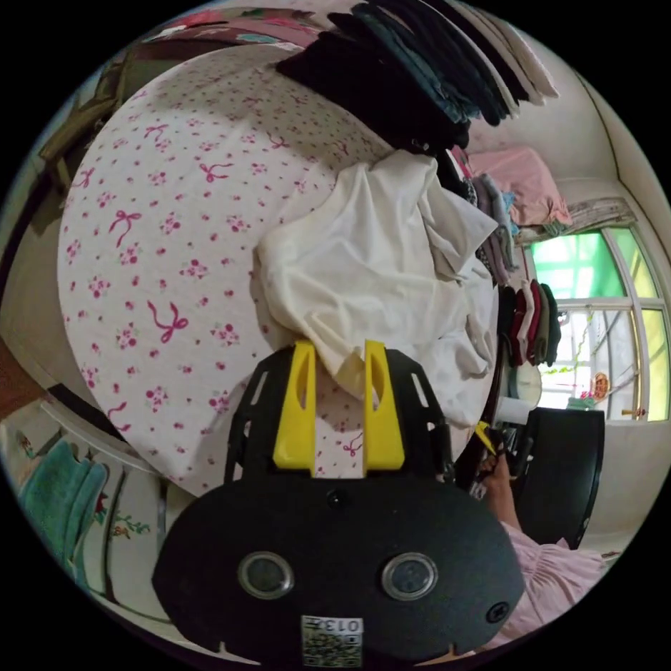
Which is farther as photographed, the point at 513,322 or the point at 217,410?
the point at 513,322

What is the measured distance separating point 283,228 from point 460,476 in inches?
39.58

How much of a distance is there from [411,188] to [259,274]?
0.236m

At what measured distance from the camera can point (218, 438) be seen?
0.134m

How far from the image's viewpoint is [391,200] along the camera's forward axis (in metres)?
0.220

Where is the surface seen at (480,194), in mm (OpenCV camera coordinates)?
(473, -473, 465)

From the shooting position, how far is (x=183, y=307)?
125 mm

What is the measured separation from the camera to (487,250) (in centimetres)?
50.5

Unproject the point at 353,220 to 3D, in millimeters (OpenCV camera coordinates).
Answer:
(20, -131, 209)

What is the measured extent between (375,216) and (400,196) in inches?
2.05

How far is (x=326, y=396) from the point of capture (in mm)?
196

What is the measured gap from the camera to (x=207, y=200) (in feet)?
0.425

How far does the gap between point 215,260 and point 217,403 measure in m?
0.113

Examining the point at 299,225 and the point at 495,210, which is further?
the point at 495,210

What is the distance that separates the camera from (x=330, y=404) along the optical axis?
198 millimetres

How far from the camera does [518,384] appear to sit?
0.884 metres

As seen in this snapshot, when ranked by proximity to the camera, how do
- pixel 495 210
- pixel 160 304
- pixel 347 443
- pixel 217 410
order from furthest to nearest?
pixel 495 210, pixel 347 443, pixel 217 410, pixel 160 304

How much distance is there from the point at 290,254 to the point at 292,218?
4.5cm

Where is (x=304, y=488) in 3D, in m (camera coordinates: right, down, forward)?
(-0.009, 0.043, 0.047)

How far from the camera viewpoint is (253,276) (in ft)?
0.515

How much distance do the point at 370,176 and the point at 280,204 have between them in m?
0.133

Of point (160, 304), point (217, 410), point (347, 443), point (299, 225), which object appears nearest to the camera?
point (160, 304)
